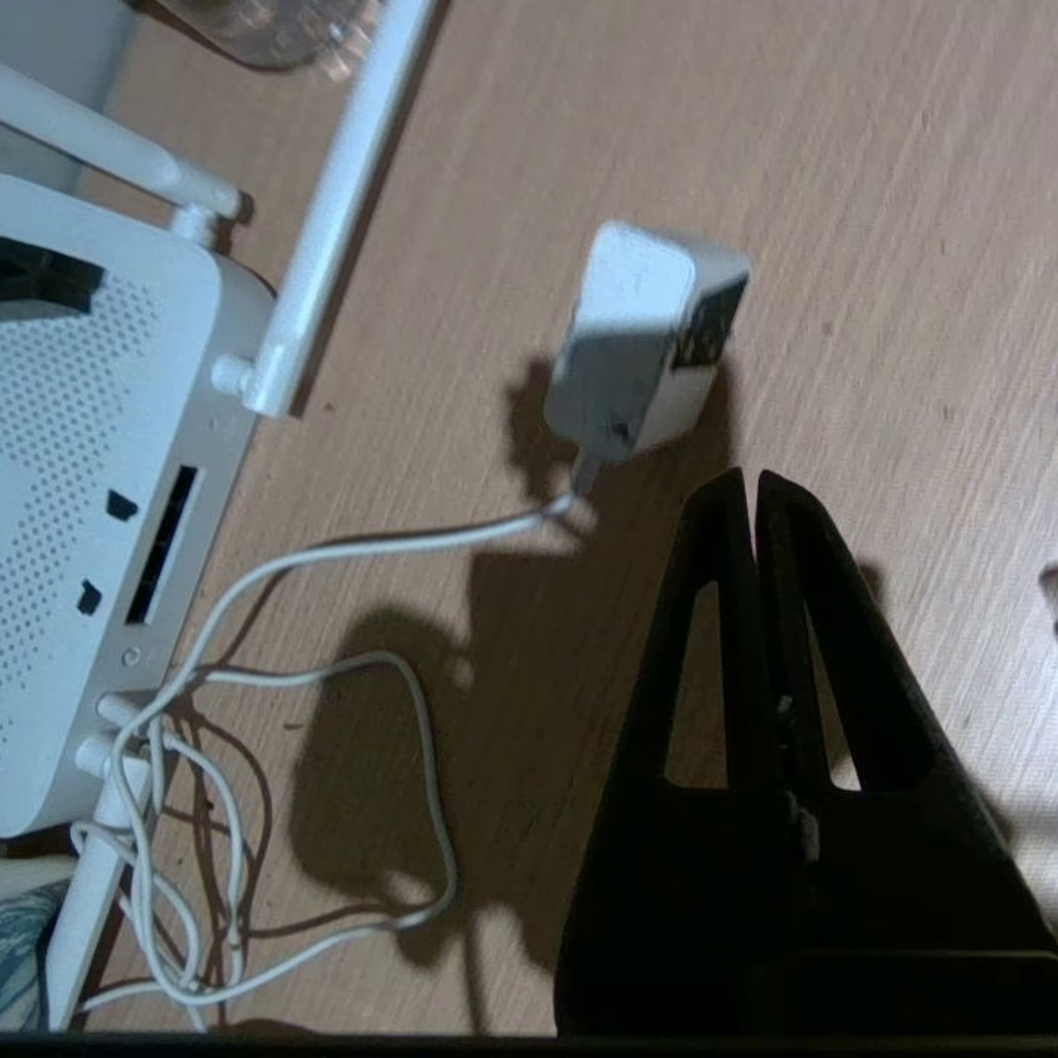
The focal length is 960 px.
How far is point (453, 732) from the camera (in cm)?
31.8
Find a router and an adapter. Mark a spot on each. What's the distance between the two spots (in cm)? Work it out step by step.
Router: at (22, 498), depth ≈ 33.2 cm
Adapter: at (651, 348), depth ≈ 24.0 cm
Difference across the image ≈ 22.5 cm
Depth difference = 33.2 - 24.0 = 9.2 cm
Straight-line distance = √(difference across the image² + depth difference²) = √(22.5² + 9.2²) = 24.3 cm
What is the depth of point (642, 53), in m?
0.320
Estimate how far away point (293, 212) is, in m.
0.340
